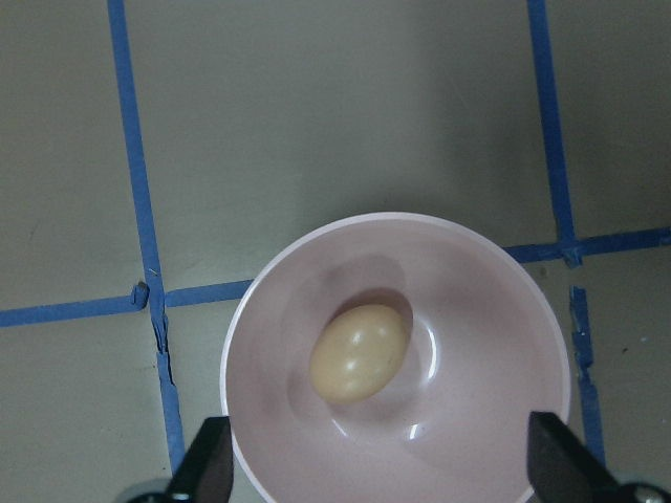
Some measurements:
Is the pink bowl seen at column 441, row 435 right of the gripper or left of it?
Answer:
Right
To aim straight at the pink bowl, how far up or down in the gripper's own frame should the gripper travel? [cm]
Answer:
5.0cm down
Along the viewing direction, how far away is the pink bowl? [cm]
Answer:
25.9cm
